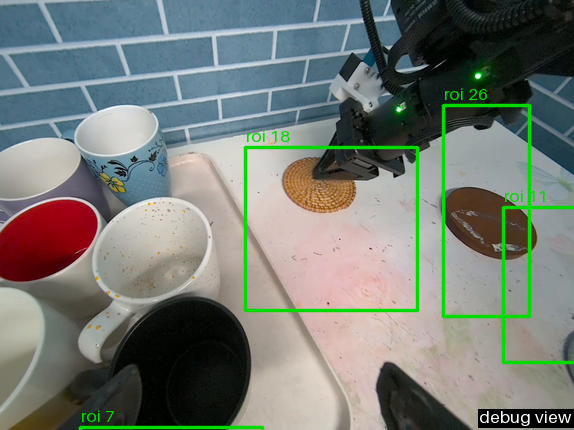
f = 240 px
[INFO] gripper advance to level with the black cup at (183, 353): 95 mm
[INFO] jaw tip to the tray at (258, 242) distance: 215 mm
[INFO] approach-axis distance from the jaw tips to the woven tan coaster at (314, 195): 271 mm
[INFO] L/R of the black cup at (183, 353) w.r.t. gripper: left
